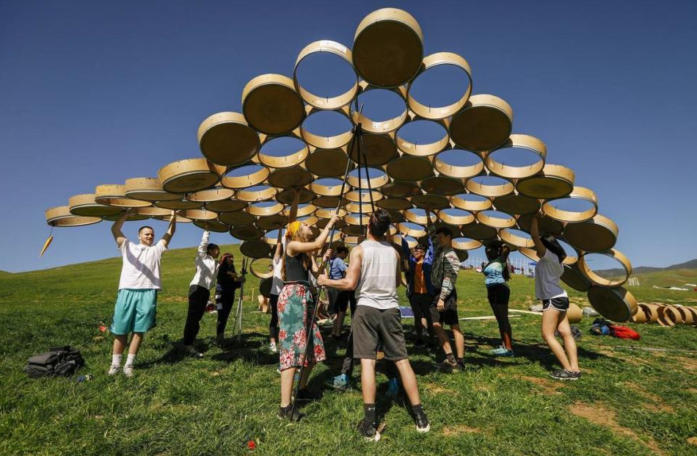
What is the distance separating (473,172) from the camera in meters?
7.17

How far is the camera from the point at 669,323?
13.5 metres

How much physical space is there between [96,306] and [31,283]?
97.4 ft

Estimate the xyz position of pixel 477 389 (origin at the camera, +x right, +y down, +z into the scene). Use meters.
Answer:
(1.94, 2.42, 5.10)

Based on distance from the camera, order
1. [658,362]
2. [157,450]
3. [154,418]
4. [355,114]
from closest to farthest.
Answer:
[157,450], [154,418], [355,114], [658,362]

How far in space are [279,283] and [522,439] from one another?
15.4ft

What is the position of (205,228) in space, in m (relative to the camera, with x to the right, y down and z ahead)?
(-4.46, -0.01, 10.60)

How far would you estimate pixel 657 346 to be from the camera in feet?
30.0

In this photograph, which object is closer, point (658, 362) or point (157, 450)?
point (157, 450)

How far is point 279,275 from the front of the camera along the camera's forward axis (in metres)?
6.69

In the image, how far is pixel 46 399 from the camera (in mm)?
4228

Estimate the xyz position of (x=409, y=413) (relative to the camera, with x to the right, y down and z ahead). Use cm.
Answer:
(76, 233, 426)

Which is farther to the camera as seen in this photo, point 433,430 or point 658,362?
point 658,362

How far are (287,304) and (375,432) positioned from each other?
1.78 m

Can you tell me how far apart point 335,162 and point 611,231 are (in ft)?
19.6

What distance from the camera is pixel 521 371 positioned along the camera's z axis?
6220 mm

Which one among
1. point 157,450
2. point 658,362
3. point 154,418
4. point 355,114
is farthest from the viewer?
point 658,362

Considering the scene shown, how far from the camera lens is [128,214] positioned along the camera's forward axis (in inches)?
244

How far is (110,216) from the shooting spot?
7756mm

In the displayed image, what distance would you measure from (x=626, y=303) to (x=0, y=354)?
1355cm

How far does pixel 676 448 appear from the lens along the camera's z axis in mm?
3608

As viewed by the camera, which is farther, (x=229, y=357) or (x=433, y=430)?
(x=229, y=357)

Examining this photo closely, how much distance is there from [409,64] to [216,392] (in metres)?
5.27
